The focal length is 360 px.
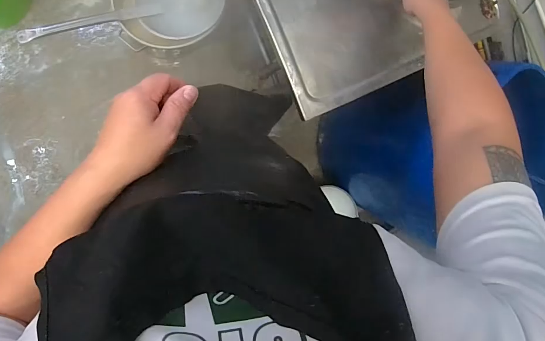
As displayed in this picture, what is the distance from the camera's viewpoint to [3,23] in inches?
41.44

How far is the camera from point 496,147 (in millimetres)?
292

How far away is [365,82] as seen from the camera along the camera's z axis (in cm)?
69.9

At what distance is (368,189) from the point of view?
3.732ft

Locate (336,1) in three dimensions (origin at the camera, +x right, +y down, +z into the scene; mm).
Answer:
(141, -328, 658)

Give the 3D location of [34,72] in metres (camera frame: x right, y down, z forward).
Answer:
(-0.914, -0.369, 1.135)

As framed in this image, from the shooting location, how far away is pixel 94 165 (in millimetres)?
322

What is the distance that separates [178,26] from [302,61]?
0.57 m

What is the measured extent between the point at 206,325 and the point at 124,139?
0.21m

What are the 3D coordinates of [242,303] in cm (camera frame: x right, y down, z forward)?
(-1.5, 7.8, 20.1)

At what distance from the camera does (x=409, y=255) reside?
0.22 meters

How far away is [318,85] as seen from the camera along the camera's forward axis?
0.67 m

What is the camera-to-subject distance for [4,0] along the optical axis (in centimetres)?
101.4

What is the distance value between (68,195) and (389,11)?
2.319 ft

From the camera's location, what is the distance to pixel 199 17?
40.41 inches
